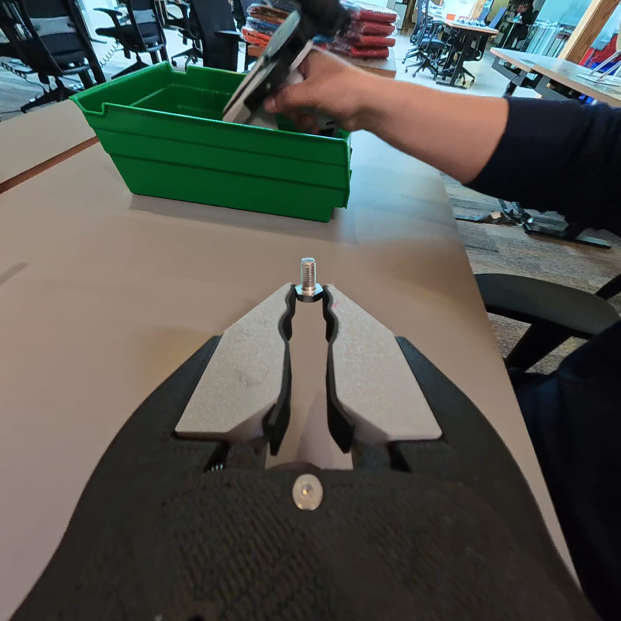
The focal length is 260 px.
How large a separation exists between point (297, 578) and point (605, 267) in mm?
2588

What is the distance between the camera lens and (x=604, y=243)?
6.092 feet

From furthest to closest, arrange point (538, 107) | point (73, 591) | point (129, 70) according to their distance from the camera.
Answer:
point (129, 70) > point (538, 107) > point (73, 591)

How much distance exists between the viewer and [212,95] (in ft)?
1.333

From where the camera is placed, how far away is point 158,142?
0.282 metres

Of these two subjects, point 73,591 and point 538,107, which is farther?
point 538,107

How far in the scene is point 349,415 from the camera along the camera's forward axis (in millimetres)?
69

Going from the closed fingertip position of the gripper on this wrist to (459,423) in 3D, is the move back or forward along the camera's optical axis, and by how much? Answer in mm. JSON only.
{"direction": "back", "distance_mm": 86}

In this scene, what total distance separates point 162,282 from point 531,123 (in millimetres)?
430

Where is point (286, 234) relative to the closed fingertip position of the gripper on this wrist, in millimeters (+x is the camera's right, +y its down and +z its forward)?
(-30, -79, 172)

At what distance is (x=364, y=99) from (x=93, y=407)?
1.300 feet

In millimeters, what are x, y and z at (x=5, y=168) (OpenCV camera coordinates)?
(-414, -194, 354)

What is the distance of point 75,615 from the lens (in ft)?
0.120

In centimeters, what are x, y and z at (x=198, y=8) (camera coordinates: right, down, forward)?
(-64.4, -173.8, 149.8)

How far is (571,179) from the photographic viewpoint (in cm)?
29.9

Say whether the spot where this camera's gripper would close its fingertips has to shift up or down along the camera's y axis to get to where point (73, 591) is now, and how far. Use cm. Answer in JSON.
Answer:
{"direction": "down", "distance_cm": 5.6}

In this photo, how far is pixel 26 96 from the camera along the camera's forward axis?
2.500 m

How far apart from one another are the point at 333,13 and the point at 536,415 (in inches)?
19.11

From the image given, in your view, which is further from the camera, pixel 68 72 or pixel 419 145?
pixel 68 72

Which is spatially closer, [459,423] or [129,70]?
[459,423]

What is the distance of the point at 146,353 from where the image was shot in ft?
0.685

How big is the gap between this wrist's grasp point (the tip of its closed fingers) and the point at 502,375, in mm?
198

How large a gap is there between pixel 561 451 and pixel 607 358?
4.28 inches

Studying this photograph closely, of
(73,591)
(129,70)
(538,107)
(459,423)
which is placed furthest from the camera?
(129,70)

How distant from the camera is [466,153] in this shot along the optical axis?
315 mm

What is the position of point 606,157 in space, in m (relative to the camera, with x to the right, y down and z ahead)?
(0.314, -0.162, 0.277)
